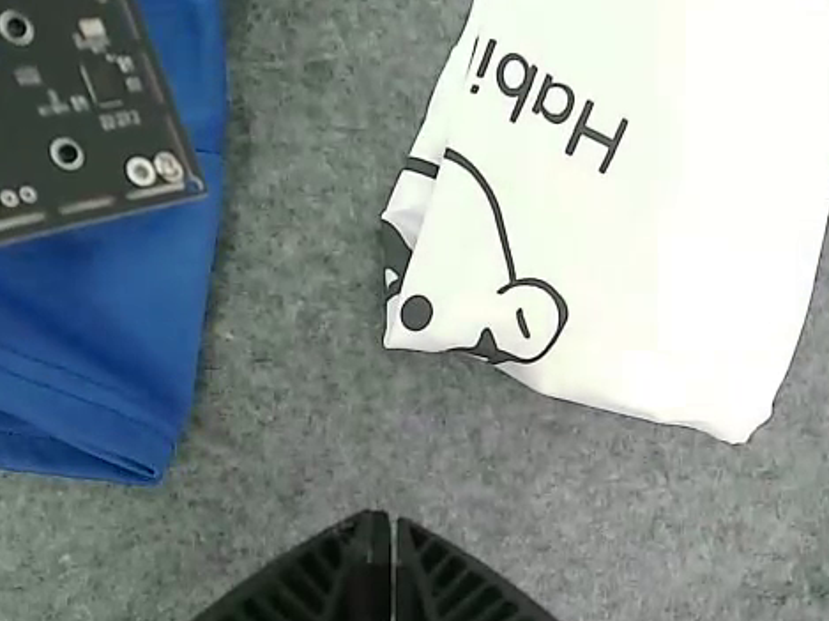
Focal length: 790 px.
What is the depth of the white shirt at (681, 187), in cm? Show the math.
Real span: about 14.0 cm
Opposite edges: (427, 112), (823, 230)
Span in pixels = sqrt((823 - 427)^2 + (230 - 112)^2) = 413 px
Distance = focal length * real span / span in pixels = 790 * 14.0 / 413 = 26.8 cm
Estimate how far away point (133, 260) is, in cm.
23.3
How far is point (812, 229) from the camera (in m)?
0.273
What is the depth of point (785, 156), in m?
0.271
